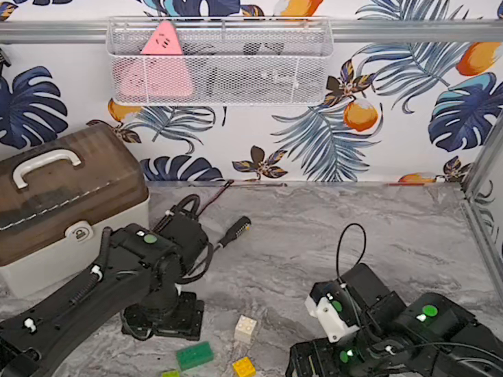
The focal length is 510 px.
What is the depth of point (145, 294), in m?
0.61
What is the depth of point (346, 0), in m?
0.92
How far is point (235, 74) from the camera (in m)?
0.97
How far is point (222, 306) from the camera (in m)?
1.02
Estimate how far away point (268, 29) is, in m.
0.93
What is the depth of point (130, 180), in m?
0.98
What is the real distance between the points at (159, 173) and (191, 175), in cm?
7.9
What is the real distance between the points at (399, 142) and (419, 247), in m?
0.25
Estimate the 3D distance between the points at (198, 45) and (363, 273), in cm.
56.8
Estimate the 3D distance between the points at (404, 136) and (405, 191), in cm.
14.8
